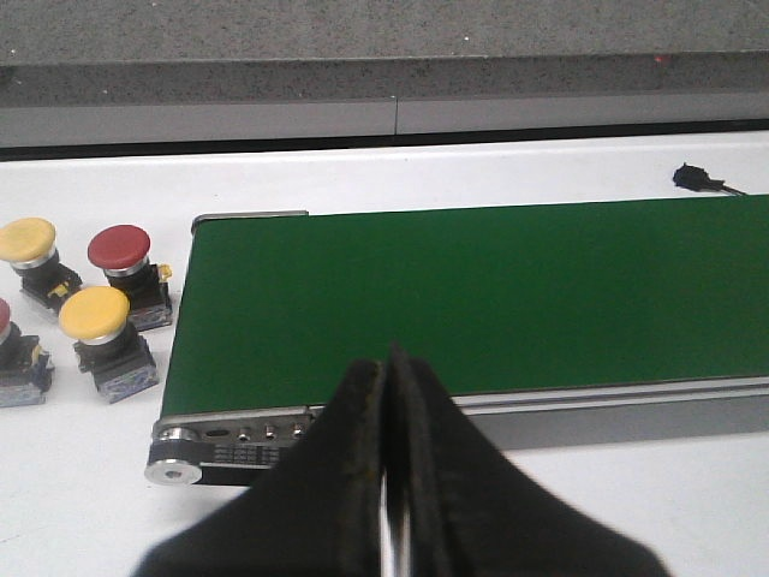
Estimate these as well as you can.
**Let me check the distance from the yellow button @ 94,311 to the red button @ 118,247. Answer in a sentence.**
A straight line from the yellow button @ 94,311 to the red button @ 118,247 would be 5.3 cm long.

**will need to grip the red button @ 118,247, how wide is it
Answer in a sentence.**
The real width of the red button @ 118,247 is roughly 3.7 cm.

